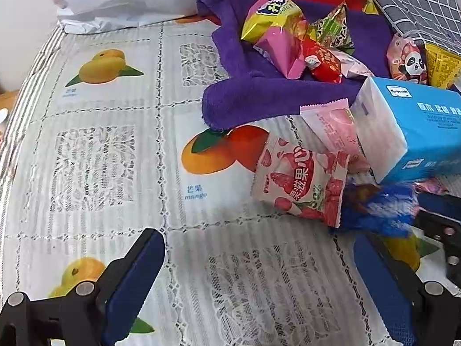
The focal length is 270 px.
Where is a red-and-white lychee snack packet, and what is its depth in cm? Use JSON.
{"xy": [304, 182], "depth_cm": 20.4}
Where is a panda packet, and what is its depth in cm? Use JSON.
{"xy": [407, 64], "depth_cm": 31.2}
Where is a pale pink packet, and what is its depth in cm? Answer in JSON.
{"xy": [331, 122], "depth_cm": 24.0}
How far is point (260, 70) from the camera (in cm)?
26.5
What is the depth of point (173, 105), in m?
0.24
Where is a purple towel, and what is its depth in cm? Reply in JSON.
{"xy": [255, 92], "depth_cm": 23.0}
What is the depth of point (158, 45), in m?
0.29
